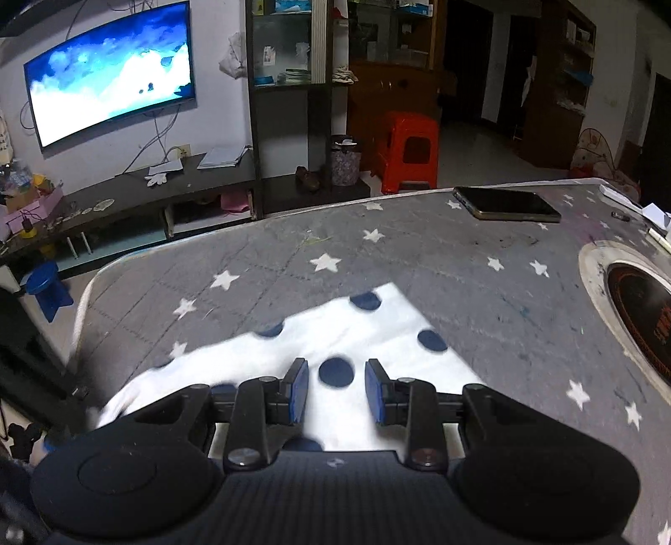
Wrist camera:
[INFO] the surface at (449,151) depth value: 2.8 m.
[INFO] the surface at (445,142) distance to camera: 3.0 m.
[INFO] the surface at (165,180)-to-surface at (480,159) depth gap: 1.3 m.
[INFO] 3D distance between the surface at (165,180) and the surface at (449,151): 2.6 m.
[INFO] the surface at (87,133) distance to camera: 1.2 m.
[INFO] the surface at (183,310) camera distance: 0.2 m.
